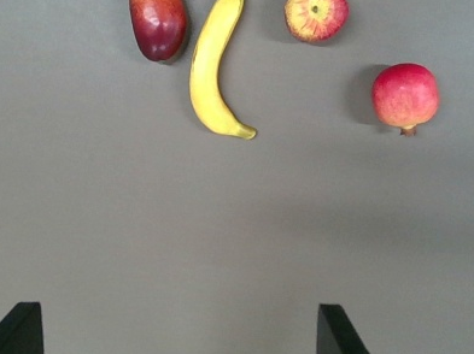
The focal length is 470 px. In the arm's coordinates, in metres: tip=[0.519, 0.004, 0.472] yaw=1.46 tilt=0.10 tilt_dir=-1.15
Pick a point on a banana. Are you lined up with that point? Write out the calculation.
Banana: at (211, 110)
Going straight down, the gripper lands at: (231, 149)
Offset right in the picture ~ -0.023 m
Offset up in the picture ~ 0.055 m
Picture right, in the arm's axes = (cos(yaw), sin(yaw)) = (cos(1.46), sin(1.46)) = (0.111, 0.994)
Picture up, in the arm's axes = (-sin(yaw), cos(yaw)) = (-0.994, 0.111)
Move = offset right * picture right + offset up * picture up = -0.023 * (0.111, 0.994) + 0.055 * (-0.994, 0.111) = (-0.057, -0.017) m
Goal = tip + move = (0.519, 0.004) + (-0.057, -0.017) = (0.462, -0.013) m
Length of the move = sqrt((-0.057)**2 + (-0.017)**2) = 0.059 m
Lined up (within 0.02 m)? 0.059 >= 0.02, so no
